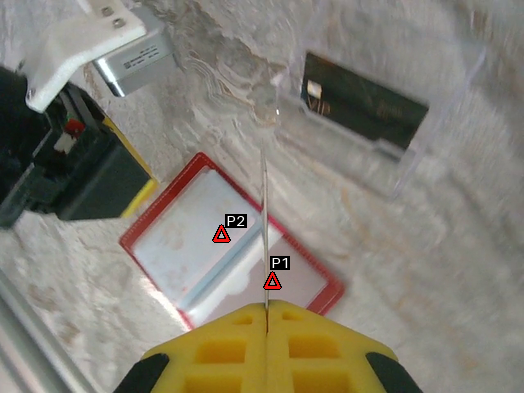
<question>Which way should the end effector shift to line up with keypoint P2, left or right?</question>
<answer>Left.</answer>
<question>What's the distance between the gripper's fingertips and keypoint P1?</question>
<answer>0.145 m.</answer>
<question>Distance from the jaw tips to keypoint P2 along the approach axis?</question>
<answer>0.137 m.</answer>
